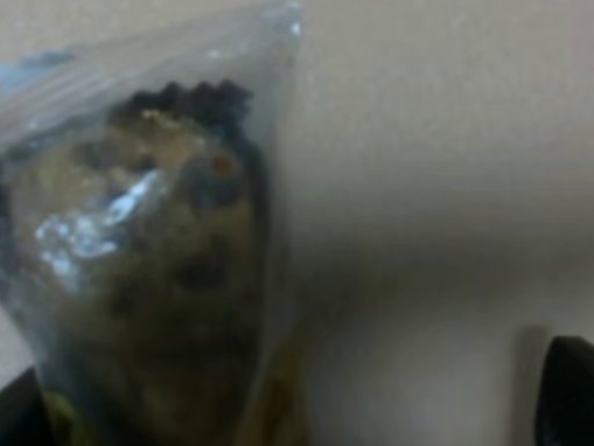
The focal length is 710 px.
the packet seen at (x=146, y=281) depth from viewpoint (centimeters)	8.7
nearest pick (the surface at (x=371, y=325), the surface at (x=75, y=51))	surface at (x=75, y=51)
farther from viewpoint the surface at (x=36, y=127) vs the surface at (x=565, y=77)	surface at (x=565, y=77)
